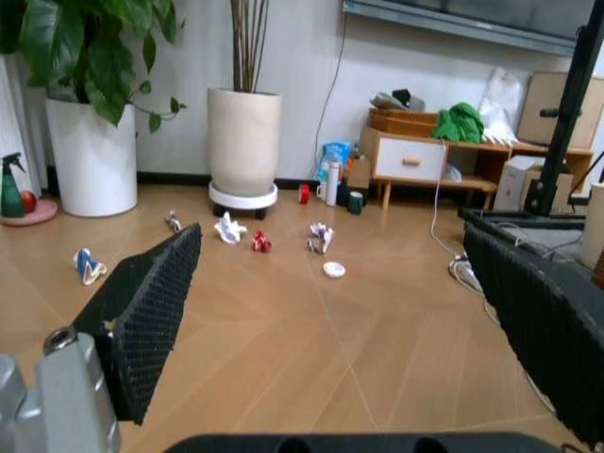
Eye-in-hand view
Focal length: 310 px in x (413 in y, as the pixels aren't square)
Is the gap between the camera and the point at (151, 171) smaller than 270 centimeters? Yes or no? Yes
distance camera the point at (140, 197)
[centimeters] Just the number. 173.3
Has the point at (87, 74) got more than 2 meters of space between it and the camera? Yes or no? No
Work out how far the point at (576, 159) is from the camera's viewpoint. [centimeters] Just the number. 221.7
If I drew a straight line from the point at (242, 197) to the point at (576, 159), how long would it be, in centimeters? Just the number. 244.7
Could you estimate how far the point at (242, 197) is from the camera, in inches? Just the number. 62.2
